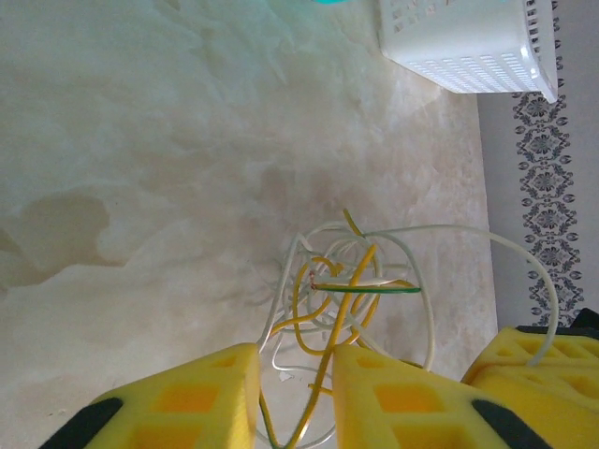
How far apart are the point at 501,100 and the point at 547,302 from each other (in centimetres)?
34.0

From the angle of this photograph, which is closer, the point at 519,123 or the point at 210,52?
the point at 210,52

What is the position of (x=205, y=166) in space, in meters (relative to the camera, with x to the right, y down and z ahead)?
(-0.039, -0.027, 0.162)

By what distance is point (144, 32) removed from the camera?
0.470ft

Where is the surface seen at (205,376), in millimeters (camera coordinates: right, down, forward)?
(-18, 30, 73)

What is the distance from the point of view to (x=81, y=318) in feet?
0.39

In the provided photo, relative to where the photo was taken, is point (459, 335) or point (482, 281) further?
point (482, 281)

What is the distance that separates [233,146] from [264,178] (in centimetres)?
2.4

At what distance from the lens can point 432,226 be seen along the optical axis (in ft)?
1.17

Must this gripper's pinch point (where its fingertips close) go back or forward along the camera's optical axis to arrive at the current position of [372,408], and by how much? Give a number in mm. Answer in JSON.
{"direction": "back", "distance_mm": 31}

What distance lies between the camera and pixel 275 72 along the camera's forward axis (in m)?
0.20

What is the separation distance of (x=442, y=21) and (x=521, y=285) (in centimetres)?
50.5

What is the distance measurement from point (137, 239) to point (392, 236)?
8.30 inches

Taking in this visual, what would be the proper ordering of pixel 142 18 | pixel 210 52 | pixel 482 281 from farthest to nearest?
pixel 482 281 → pixel 210 52 → pixel 142 18

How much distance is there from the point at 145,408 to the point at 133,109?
0.11m

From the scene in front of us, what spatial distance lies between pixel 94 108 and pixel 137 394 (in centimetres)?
10.2

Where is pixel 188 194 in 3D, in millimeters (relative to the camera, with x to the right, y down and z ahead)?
(-44, -14, 155)

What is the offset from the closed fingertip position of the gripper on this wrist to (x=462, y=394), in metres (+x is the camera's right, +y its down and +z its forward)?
(0.030, -0.004, -0.027)

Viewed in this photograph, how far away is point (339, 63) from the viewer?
0.25 meters

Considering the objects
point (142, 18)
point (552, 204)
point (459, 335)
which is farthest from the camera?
point (552, 204)

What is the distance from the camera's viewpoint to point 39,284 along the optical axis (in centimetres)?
11.1

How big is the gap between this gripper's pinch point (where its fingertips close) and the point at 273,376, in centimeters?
10.1

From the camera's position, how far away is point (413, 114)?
354 mm

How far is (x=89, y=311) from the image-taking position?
12.2 centimetres

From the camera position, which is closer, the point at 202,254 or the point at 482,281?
the point at 202,254

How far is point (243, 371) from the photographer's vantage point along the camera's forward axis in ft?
0.24

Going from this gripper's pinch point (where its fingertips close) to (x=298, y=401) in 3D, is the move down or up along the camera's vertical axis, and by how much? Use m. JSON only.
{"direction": "down", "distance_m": 0.060}
